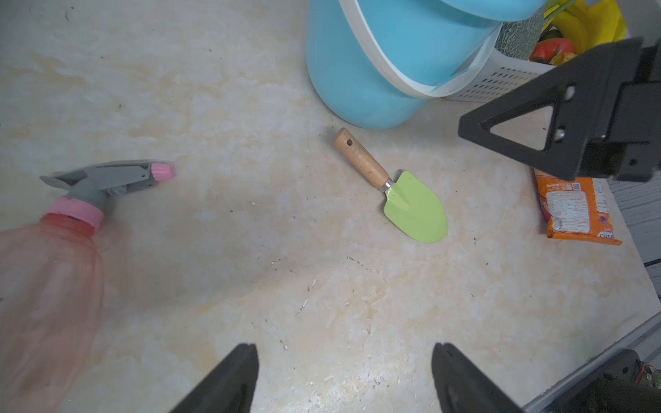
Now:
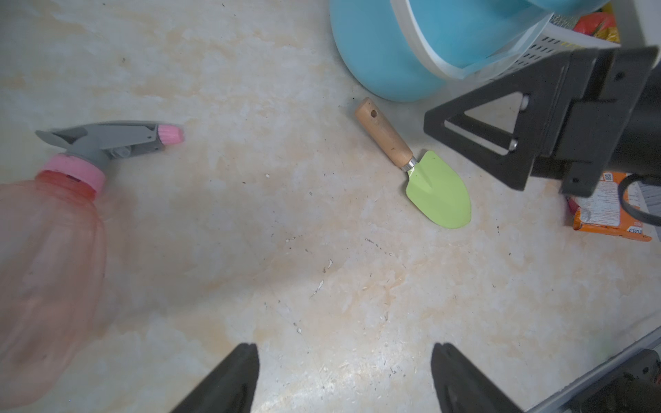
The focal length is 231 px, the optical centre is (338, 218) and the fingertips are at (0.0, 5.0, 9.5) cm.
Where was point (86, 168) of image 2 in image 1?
[86, 208]
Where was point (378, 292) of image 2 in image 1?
[360, 307]
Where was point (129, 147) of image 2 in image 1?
[125, 185]
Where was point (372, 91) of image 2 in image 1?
[348, 121]
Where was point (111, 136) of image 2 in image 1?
[108, 177]
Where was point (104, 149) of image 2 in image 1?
[102, 190]
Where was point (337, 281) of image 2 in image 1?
[321, 298]
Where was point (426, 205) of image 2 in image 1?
[404, 222]
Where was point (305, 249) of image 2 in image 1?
[289, 270]
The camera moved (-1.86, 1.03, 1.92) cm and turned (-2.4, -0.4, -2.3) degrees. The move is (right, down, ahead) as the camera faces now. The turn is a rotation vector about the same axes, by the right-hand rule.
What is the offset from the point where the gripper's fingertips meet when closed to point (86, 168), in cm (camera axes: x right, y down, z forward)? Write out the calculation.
Same point in image 1: (86, 208)
Lens distortion: small, but non-square pixels can throw off triangulation
Depth: about 16.4 cm
Right of the camera: about -17.9 cm
Down from the camera: about -3.4 cm
From the fingertips = (right, down, depth) - fingertips = (-17.9, -3.4, 16.4) - (0.0, 5.0, 9.5) = (-17.9, -8.4, 6.9) cm
Between the fingers? no
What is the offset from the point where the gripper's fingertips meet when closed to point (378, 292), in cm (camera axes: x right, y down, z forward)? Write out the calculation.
Same point in image 1: (360, 307)
Lens distortion: small
With the camera's turn undone = (360, 307) rotated by (2.4, 0.4, 2.3) degrees = (358, 297)
Shift in x = 358 - 378 = -20 px
Pixels from centre = 358 - 338 = 20 px
Depth = (focal length * move right - pixels from centre * move ahead) / shift = (231 * (-1.86) - 20 * 1.92) / (-20) = (-429.66 - 38.4) / (-20) = -468.06 / (-20) = 23.4 cm
Right of the camera: about 4.0 cm
Down from the camera: about 7.0 cm
From the fingertips = (right, down, depth) - fingertips = (4.0, 7.0, 23.4) - (0.0, 5.0, 9.5) = (4.0, 2.0, 13.9) cm
Between the fingers? no
